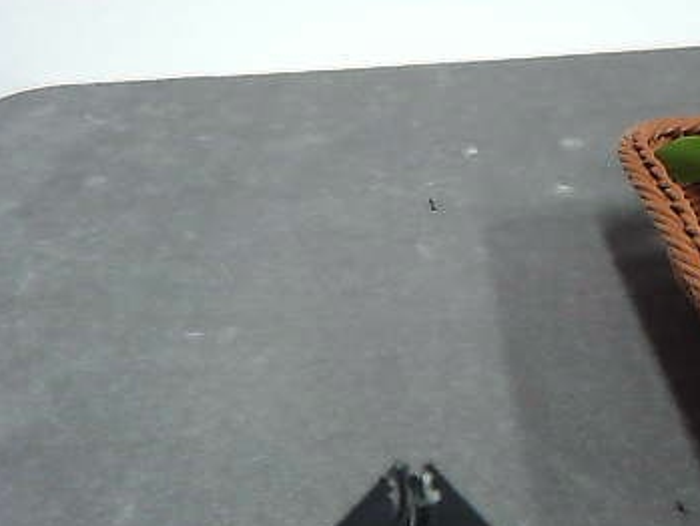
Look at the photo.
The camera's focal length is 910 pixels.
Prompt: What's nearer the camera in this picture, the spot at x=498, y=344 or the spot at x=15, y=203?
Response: the spot at x=498, y=344

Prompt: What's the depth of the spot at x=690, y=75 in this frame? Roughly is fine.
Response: 26 in

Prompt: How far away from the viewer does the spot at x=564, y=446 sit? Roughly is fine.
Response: 13 in

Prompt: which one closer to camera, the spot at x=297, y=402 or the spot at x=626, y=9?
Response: the spot at x=297, y=402

